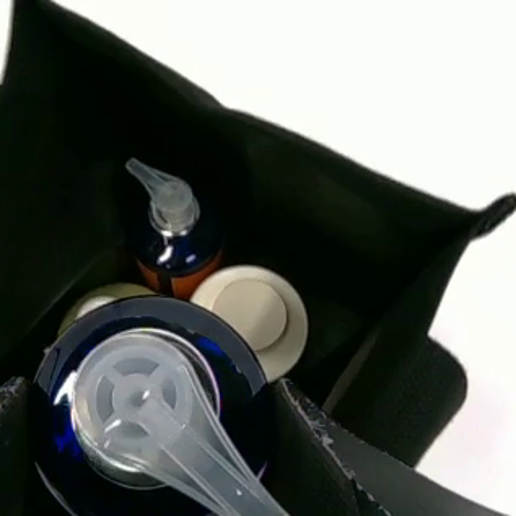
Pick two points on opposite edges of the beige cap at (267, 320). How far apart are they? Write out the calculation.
Physical size ≈ 6.6 cm
Endpoints: (218, 270), (300, 354)
Apparent size = √((300 − 218)² + (354 − 270)²) = 117 px
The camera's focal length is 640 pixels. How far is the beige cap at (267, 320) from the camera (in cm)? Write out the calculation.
Depth = focal length × physical size ÷ apparent size = 640 × 6.6 ÷ 117 = 36.1 cm
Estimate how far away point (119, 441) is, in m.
0.12
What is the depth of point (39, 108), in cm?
26.6
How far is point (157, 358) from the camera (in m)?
0.13
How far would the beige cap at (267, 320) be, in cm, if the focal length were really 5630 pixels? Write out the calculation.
Depth = focal length × physical size ÷ apparent size = 5630 × 6.6 ÷ 117 = 317.6 cm
